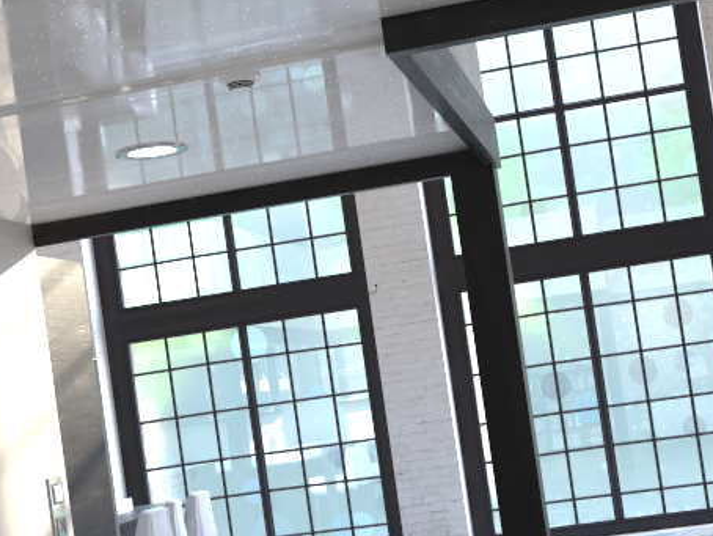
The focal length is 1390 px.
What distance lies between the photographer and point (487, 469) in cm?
1175

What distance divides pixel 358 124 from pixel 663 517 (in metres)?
7.77

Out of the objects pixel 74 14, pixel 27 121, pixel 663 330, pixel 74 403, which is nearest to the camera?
pixel 74 14

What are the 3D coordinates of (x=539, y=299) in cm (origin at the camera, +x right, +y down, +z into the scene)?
(155, 27, 1174)

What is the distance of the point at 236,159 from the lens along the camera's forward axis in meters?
4.75

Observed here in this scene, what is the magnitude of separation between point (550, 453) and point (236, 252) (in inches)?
128

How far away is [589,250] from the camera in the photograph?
11617 mm

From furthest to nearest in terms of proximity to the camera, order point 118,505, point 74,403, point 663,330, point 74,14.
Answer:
point 663,330 → point 118,505 → point 74,403 → point 74,14

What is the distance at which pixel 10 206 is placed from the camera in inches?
199

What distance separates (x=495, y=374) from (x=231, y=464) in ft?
24.7

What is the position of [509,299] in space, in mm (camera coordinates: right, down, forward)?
(552, 114, 5003)

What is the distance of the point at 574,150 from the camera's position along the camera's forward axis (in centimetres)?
1176

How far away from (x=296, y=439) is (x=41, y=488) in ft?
22.7

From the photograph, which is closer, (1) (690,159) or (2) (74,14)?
(2) (74,14)

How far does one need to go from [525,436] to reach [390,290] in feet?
22.1

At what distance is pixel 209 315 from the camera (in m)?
12.3

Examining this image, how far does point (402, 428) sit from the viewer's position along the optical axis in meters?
11.6

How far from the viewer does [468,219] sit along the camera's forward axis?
5051 millimetres

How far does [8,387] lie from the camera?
16.8 ft

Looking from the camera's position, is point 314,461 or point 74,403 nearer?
point 74,403

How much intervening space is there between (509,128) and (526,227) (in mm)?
857

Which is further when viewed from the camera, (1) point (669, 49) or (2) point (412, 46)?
(1) point (669, 49)

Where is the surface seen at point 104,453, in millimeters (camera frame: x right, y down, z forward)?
(-1096, 808, 6064)
